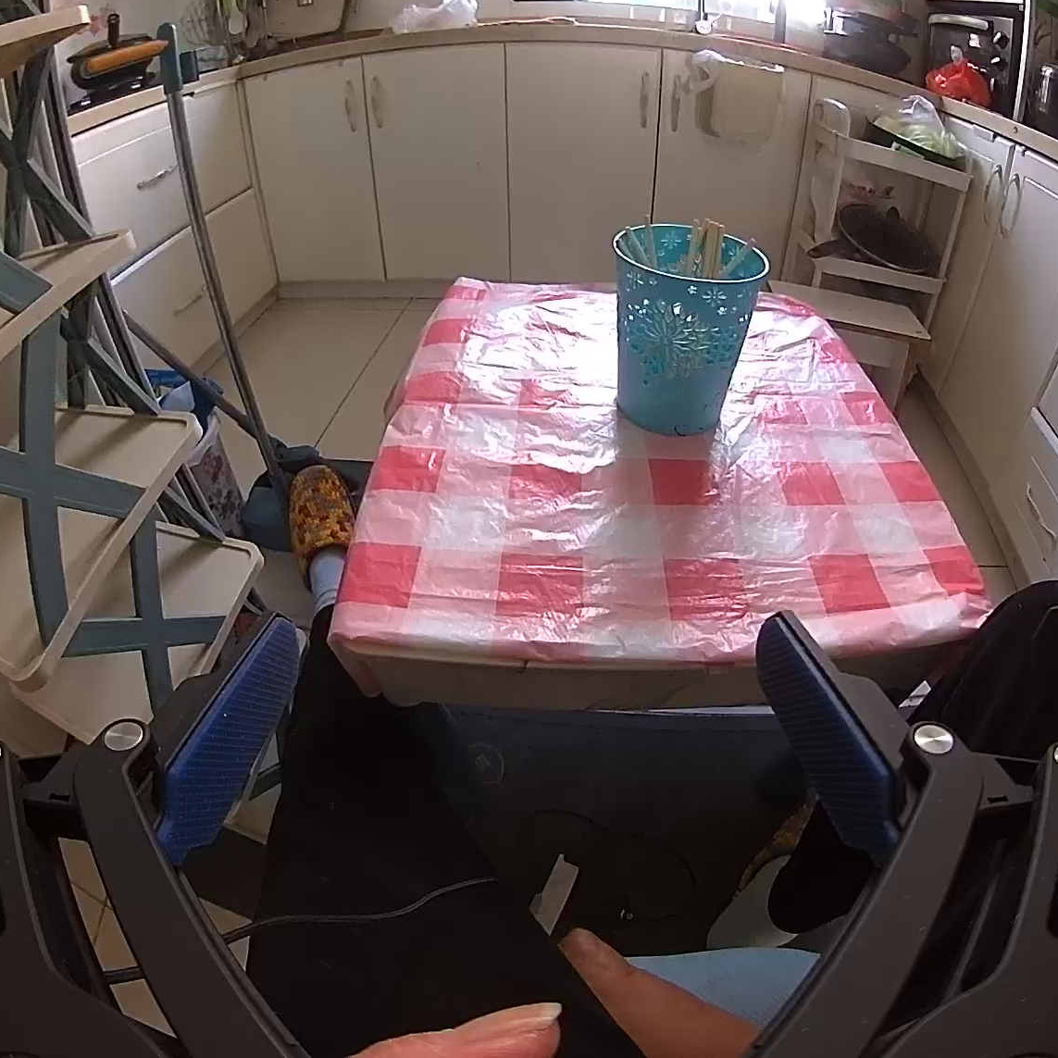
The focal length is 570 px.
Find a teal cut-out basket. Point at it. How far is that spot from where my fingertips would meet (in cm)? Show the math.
Where the fingertips would meet: at (522, 604), depth ≈ 13.1 cm
Teal cut-out basket: at (678, 329), depth ≈ 42.5 cm
Ahead = object depth − fingertip depth = 42.5 − 13.1 = 29.4 cm
Right of the fingertips ≈ 12.1 cm
Down from the fingertips ≈ -13.4 cm
Straight-line distance = √(ahead² + right² + down²) = √(29.4² + 12.1² + (-13.4)²) = 34.5 cm
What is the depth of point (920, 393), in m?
1.223
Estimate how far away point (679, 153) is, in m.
1.224
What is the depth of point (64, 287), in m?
0.240
